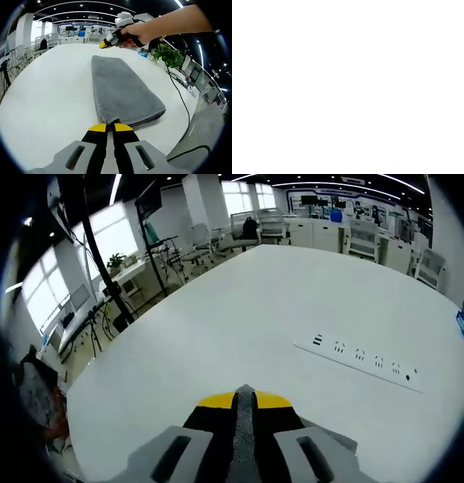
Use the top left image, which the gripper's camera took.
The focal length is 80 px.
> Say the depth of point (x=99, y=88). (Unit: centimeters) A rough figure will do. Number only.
19
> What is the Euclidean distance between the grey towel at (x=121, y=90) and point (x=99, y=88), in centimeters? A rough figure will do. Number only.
6
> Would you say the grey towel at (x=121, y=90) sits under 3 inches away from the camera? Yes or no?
no
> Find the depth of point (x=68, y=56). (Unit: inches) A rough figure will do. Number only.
15
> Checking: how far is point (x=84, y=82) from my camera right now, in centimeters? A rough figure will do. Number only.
23
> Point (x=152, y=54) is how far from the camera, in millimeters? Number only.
782
